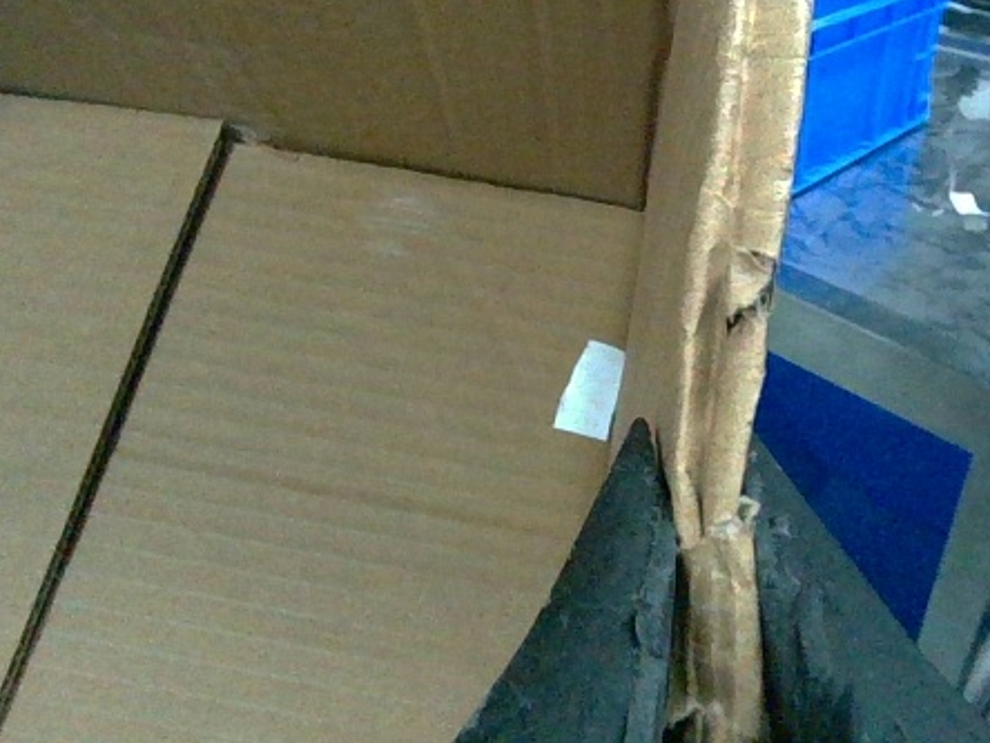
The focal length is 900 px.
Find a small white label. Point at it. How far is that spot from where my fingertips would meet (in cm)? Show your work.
Where the fingertips would meet: at (683, 451), depth ≈ 10.1 cm
Small white label: at (591, 389), depth ≈ 28.5 cm
Ahead = object depth - fingertip depth = 28.5 - 10.1 = 18.4 cm
Right of the fingertips ≈ -1.3 cm
Down from the fingertips ≈ 2.2 cm
Straight-line distance = √(ahead² + right² + down²) = √(18.4² + (-1.3)² + 2.2²) = 18.6 cm
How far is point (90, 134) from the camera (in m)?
0.323
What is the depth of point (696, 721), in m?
0.073
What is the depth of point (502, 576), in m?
0.259
